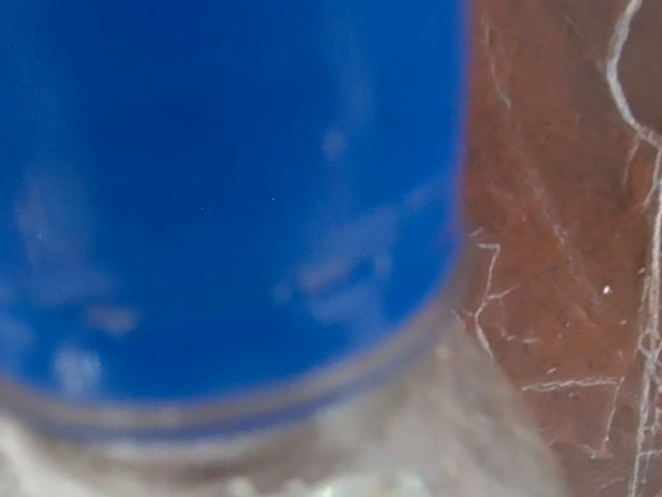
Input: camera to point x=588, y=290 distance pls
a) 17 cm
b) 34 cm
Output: a
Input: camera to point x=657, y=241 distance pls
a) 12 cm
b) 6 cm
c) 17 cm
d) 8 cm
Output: c
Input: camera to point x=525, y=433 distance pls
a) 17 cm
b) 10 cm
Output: a
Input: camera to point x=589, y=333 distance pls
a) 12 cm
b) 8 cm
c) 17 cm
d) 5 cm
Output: c
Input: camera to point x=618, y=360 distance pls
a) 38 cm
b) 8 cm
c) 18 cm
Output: c
